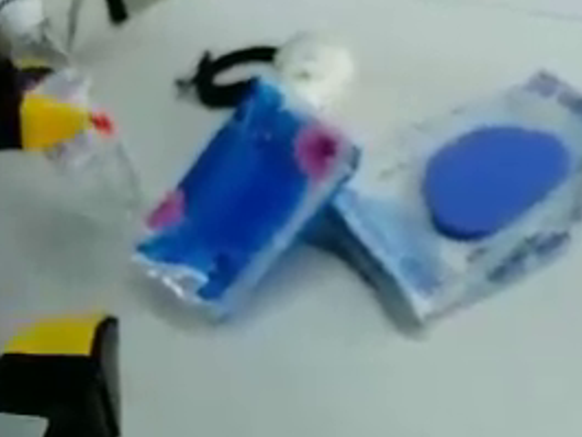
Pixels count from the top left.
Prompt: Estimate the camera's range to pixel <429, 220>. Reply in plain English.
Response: About 268 mm from the camera.

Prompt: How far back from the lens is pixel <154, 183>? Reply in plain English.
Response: About 365 mm from the camera.

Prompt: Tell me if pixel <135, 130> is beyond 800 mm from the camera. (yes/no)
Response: no

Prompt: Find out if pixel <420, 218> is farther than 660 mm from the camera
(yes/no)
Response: no

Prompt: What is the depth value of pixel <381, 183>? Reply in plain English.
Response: That's 299 mm.

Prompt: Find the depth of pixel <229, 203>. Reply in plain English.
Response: Pixel <229, 203> sits about 283 mm away.

